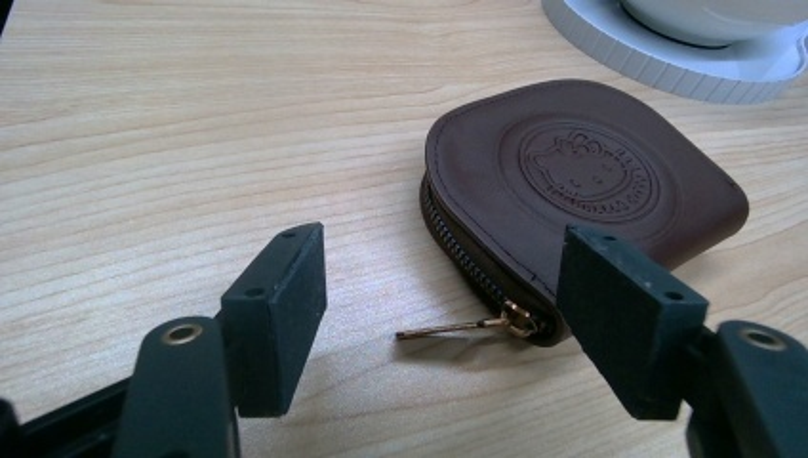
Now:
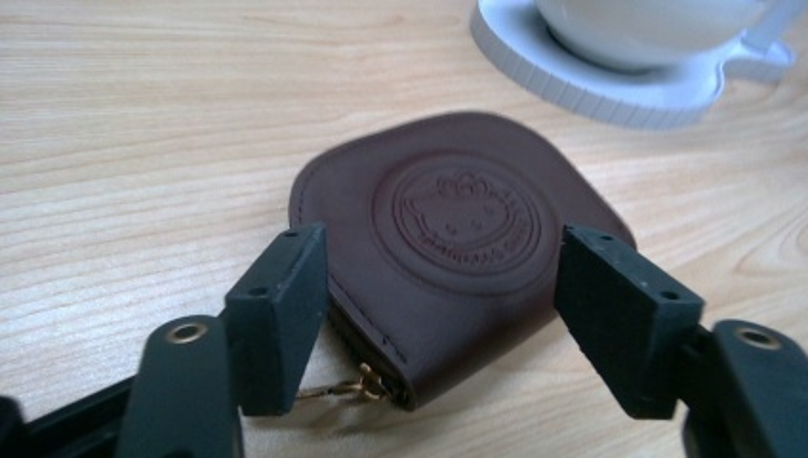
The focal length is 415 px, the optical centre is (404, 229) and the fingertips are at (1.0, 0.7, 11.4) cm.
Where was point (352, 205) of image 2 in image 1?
[481, 159]
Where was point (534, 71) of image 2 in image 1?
[614, 46]
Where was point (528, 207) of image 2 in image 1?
[644, 165]
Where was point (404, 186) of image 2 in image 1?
[526, 144]
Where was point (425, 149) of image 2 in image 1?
[538, 112]
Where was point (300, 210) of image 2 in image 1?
[436, 163]
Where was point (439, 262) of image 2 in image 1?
[570, 211]
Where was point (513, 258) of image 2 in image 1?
[638, 209]
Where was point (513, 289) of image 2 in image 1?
[642, 236]
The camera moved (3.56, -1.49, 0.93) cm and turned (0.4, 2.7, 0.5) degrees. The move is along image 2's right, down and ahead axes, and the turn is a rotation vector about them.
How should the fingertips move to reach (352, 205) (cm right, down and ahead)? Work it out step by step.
Match in image 1: (481, 159)
Lens distortion: small
Without the rotation = (481, 159) rotated by (-0.4, -2.7, -0.5) degrees = (460, 162)
Disparity in x = 460 − 352 = 108 px
Pixels from centre = 460 − 404 = 56 px
Depth = (focal length × move right − pixels from centre × move ahead) / disparity = (415 × 3.56 − 56 × 0.93) / 108 = (1477.4 − 52.08) / 108 = 1425.32 / 108 = 13.2 cm
Right of the camera = (x − centre x) × depth / focal length = (352 − 404) × 13.2 / 415 = -1.7 cm
Down from the camera = (y − centre y) × depth / focal length = (205 − 229) × 13.2 / 415 = -0.8 cm
From the fingertips = (right, down, depth) − fingertips = (-1.7, -0.8, 13.2) − (1.0, 0.7, 11.4) = (-2.7, -1.5, 1.8) cm
Between the fingers? no
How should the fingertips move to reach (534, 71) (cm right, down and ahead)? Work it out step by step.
Match in image 1: (614, 46)
Lens distortion: small
Without the rotation = (614, 46) rotated by (-0.4, -2.7, -0.5) degrees = (588, 52)
Disparity in x = 588 − 534 = 54 px
Pixels from centre = 588 − 404 = 184 px
Depth = (focal length × move right − pixels from centre × move ahead) / disparity = (415 × 3.56 − 184 × 0.93) / 54 = (1477.4 − 171.12) / 54 = 1306.28 / 54 = 24.2 cm
Right of the camera = (x − centre x) × depth / focal length = (534 − 404) × 24.2 / 415 = 7.6 cm
Down from the camera = (y − centre y) × depth / focal length = (71 − 229) × 24.2 / 415 = -9.2 cm
From the fingertips = (right, down, depth) − fingertips = (7.6, -9.2, 24.2) − (1.0, 0.7, 11.4) = (6.6, -9.9, 12.8) cm
Between the fingers? no
